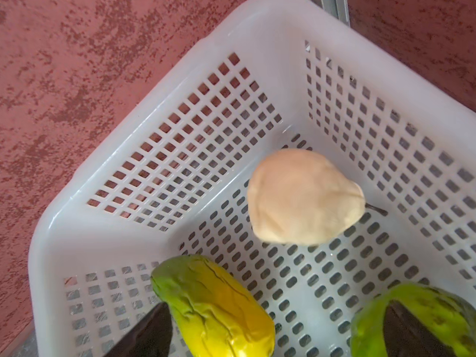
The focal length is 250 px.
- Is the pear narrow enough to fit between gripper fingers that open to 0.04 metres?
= no
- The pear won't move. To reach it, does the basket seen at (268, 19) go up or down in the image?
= down
